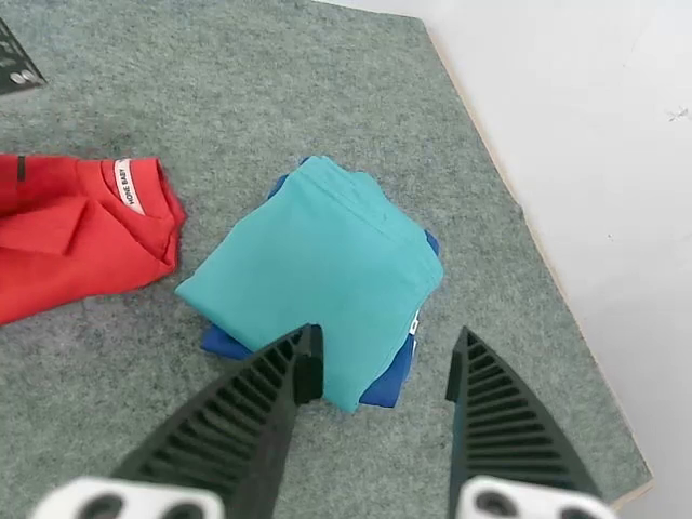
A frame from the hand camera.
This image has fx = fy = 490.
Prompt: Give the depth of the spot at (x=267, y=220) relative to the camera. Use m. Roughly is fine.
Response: That's 0.34 m.

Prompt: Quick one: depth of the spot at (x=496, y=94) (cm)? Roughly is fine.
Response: Around 58 cm.

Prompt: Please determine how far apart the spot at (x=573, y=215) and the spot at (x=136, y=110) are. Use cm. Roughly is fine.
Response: ~43 cm

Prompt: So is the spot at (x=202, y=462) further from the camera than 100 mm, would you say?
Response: no

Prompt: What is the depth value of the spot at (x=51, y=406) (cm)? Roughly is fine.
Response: Depth: 29 cm.

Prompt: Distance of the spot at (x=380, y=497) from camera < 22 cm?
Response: no

